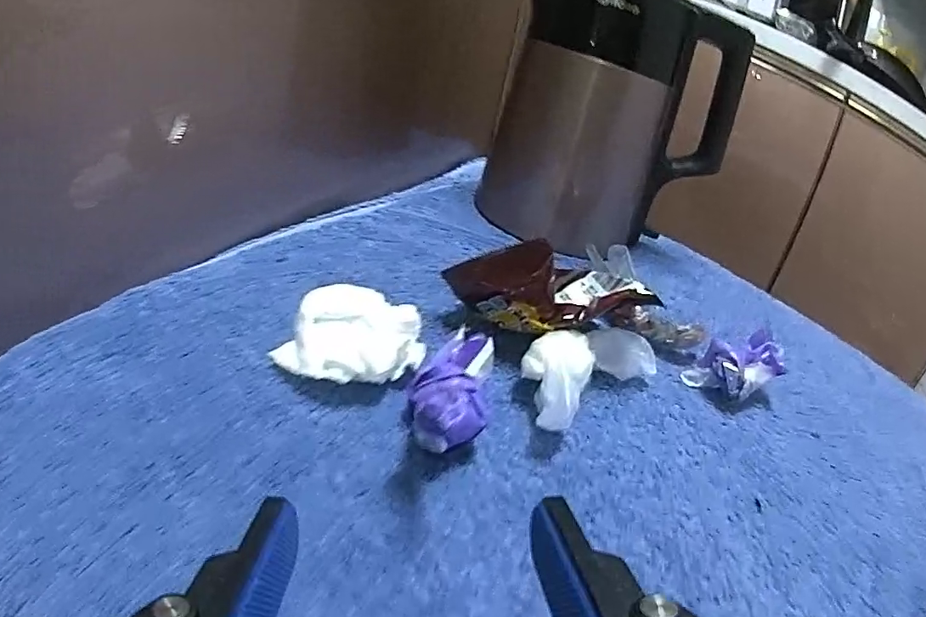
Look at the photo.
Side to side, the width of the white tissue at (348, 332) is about 64 mm.
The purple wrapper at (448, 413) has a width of 32 mm.
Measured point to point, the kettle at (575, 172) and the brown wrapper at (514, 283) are 173 mm apart.
